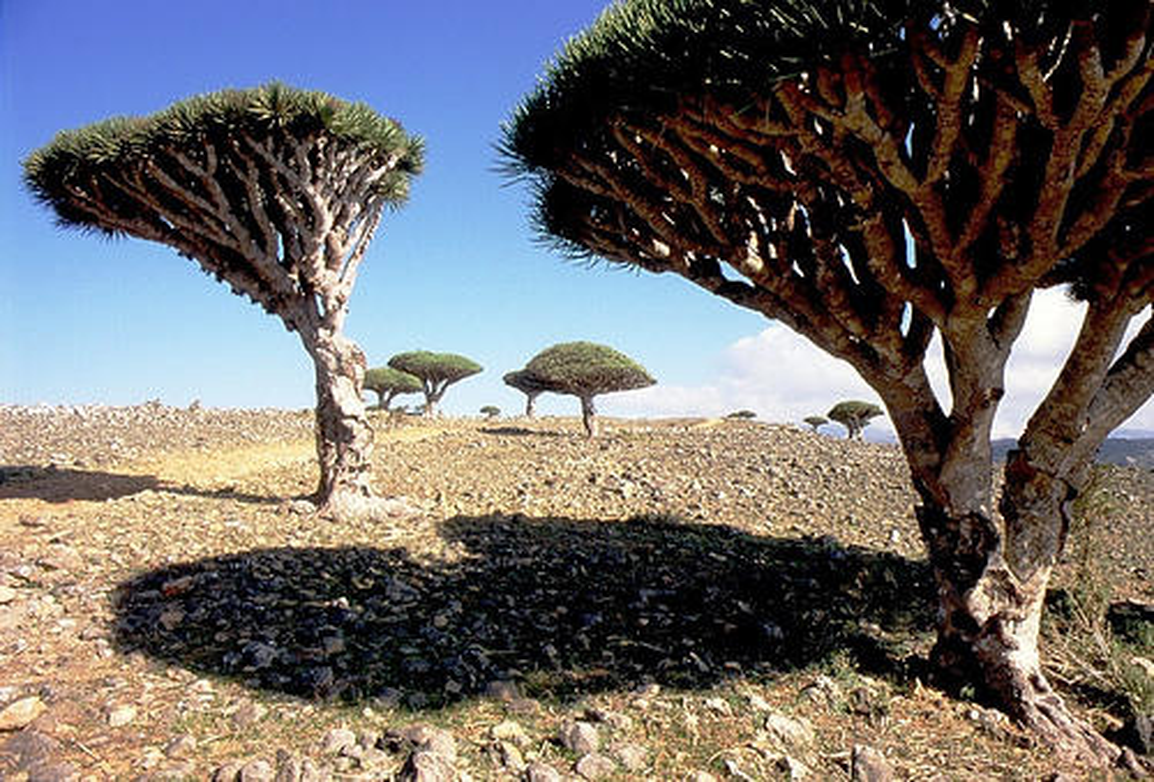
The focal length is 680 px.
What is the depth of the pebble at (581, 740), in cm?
430.1
